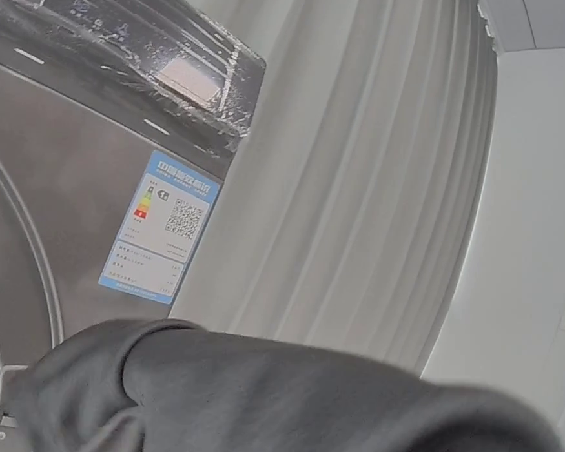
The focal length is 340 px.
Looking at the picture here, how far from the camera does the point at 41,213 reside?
183 millimetres

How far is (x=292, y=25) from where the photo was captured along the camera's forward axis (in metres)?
0.879

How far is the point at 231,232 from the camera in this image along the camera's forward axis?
870 millimetres

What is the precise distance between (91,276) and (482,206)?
8.472ft

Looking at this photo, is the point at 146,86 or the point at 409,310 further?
the point at 409,310

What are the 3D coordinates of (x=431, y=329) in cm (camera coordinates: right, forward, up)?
(95.1, 205.8, -63.2)

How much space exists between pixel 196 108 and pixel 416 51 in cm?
142.3

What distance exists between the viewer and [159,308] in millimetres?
255

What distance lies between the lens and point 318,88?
0.951m

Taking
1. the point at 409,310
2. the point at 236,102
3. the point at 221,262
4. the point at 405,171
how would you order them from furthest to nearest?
the point at 409,310 > the point at 405,171 > the point at 221,262 > the point at 236,102

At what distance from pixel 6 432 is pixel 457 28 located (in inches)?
90.15

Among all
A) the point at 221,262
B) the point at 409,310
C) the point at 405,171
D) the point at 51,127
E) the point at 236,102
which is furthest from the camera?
the point at 409,310

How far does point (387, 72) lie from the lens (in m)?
1.184

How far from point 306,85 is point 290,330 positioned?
0.742m

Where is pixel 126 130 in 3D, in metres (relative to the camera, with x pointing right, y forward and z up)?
(-0.107, 0.212, 0.069)

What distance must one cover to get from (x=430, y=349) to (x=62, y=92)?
241.8cm

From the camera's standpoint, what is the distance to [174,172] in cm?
24.4

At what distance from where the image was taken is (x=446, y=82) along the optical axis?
5.205 feet

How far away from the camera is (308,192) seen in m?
0.990

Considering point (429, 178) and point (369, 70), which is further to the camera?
point (429, 178)

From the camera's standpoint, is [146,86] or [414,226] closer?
[146,86]

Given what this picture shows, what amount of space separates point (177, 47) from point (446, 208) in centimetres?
184.0

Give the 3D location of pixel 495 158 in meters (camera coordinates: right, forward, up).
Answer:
(1.556, 2.305, 0.473)
